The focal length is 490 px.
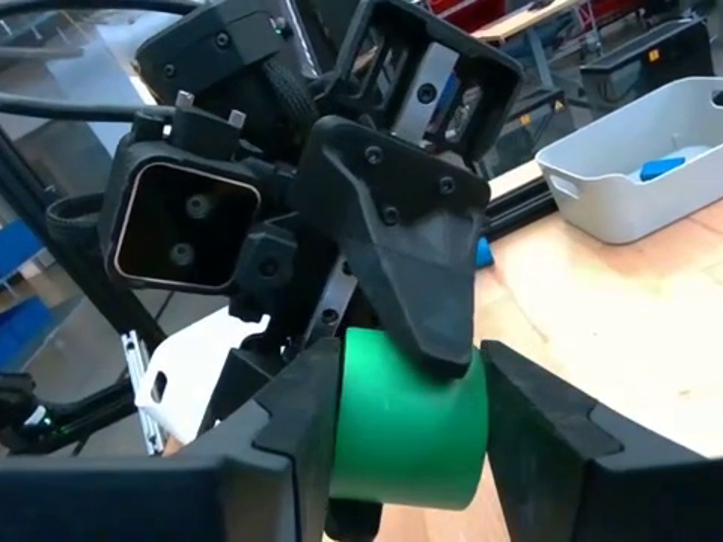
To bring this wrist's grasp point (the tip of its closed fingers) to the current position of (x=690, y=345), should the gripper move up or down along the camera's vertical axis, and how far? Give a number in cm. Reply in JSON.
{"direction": "down", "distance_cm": 3.5}

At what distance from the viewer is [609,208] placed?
45.1cm

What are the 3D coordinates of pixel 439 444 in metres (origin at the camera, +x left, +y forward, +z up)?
(-0.015, 0.092, -0.033)

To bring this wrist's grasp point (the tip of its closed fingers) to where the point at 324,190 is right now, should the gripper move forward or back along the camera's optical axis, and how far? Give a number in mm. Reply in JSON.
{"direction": "forward", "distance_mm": 27}

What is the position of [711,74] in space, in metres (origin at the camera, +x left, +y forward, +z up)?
(-1.624, 2.235, 0.911)

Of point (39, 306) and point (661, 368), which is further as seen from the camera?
point (39, 306)

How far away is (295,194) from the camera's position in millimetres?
142

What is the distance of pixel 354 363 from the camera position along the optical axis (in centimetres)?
9.8

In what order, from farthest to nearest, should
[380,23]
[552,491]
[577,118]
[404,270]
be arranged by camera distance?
[577,118], [380,23], [404,270], [552,491]

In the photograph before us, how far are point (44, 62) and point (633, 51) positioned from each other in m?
4.637

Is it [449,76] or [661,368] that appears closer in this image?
[449,76]

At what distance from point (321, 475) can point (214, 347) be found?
0.535m

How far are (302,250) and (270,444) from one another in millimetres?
112

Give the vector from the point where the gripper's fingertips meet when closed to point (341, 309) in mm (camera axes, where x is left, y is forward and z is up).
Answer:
(18, 59, 6)

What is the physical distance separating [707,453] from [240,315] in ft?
0.918

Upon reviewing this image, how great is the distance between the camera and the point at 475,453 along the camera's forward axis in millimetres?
93

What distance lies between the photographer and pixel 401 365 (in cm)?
9.8

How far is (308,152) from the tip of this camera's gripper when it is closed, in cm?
6.5

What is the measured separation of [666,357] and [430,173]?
0.984ft

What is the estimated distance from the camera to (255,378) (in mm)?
157

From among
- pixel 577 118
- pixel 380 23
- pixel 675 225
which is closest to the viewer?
pixel 380 23

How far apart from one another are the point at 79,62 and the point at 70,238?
180.91 inches

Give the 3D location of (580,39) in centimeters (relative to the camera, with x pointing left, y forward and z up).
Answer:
(-171.6, 379.0, 180.9)

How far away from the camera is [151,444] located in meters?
0.562

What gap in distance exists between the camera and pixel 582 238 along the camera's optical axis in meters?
0.523

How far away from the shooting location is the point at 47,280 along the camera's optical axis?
4003 mm
